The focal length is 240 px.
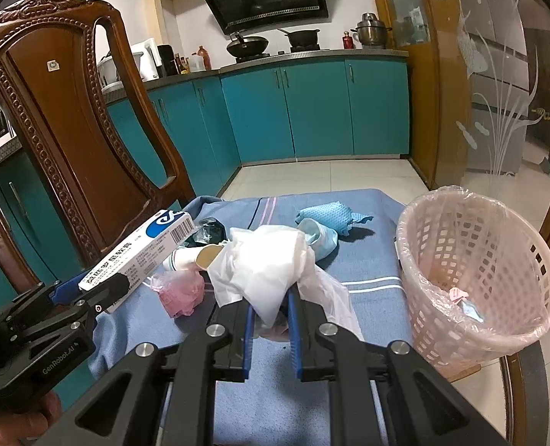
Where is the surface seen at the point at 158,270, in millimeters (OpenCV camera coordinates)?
(-201, 81, 368)

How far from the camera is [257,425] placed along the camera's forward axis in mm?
162

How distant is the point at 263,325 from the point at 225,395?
16.3cm

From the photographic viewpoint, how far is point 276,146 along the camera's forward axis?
1.638 meters

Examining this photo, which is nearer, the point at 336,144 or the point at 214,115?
the point at 214,115

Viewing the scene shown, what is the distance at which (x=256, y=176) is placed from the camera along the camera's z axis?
1.627 meters

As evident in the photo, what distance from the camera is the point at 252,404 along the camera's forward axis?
7.13 inches

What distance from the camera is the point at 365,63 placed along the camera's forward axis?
1.154m

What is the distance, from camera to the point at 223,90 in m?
1.427

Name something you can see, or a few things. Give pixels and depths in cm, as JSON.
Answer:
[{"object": "blue cloth", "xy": [368, 260], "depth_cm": 30.4}]

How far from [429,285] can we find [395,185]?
4.081ft

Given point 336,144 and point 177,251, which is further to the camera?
point 336,144

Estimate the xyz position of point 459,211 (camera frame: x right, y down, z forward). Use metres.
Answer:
(0.318, -0.021, 0.315)

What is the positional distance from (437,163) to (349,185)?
0.548m

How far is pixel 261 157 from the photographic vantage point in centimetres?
171.7

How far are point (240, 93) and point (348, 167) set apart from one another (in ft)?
2.945

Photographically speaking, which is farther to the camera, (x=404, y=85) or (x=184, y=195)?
(x=404, y=85)

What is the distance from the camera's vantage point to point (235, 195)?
1460mm
